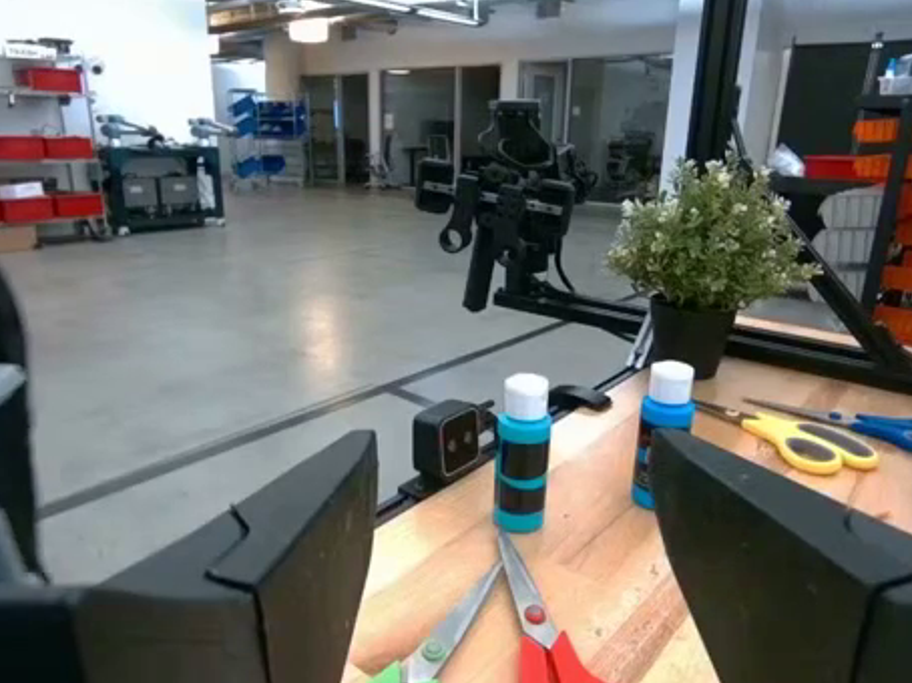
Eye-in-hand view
- What lateral offset do the fingertips have to make up to be aligned with the small paint bottle located at (667, 402)?
A) left by 134 millimeters
B) right by 134 millimeters
- B)
- how much further does the gripper need to advance to be level with the small paint bottle located at (667, 402)
A) 133 millimeters
B) 292 millimeters
- B)
